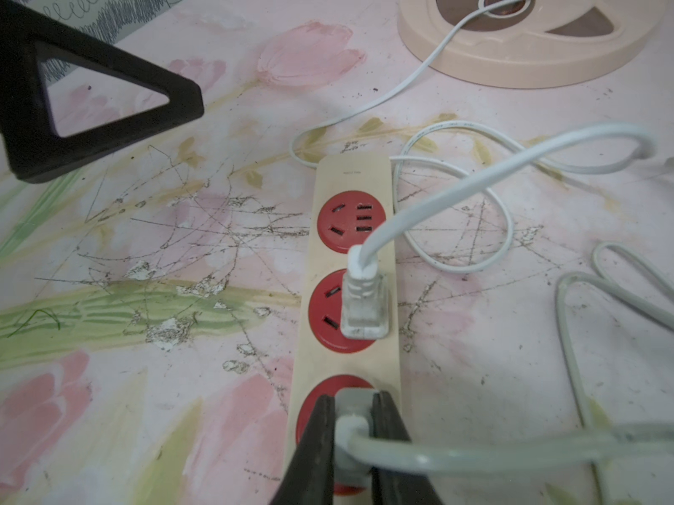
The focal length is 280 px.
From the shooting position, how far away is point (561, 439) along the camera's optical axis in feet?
0.39

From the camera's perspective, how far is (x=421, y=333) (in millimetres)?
149

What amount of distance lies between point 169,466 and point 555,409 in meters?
0.18

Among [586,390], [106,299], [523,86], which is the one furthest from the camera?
[523,86]

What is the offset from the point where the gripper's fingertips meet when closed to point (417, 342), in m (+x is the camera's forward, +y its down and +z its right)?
(0.051, -0.005, 0.037)

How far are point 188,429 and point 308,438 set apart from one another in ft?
0.35

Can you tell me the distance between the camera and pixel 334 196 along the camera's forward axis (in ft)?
0.53

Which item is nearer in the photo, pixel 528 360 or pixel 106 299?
pixel 528 360

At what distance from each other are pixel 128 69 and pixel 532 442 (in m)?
0.24

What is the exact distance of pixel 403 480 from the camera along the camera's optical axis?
61mm

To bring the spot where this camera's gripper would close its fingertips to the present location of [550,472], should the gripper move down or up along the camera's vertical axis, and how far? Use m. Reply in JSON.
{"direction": "down", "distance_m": 0.037}

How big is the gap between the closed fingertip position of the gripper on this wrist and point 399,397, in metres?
0.03

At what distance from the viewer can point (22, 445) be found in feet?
0.52

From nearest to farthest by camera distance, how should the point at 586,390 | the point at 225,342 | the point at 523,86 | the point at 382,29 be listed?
the point at 586,390 → the point at 225,342 → the point at 523,86 → the point at 382,29

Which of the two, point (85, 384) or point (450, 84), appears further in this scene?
point (450, 84)

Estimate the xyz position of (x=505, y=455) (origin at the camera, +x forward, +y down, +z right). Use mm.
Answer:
(118, 80, 72)

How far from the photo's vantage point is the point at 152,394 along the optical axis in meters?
0.16

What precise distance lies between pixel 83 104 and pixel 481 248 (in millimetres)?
405

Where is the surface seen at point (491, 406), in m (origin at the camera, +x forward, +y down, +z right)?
(0.129, 0.067, 0.072)

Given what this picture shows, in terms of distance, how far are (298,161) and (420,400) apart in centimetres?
17.1

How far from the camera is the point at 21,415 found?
6.55 inches

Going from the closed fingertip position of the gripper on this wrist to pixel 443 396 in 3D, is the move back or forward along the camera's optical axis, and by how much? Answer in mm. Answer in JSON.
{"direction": "forward", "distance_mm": 38}

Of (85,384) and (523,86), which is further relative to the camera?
(523,86)

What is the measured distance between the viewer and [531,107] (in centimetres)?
20.6

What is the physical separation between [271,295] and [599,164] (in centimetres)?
22.4

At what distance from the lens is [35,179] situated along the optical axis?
0.407ft

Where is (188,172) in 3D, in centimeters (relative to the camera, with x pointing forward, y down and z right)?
(23.3, -6.0, -11.9)
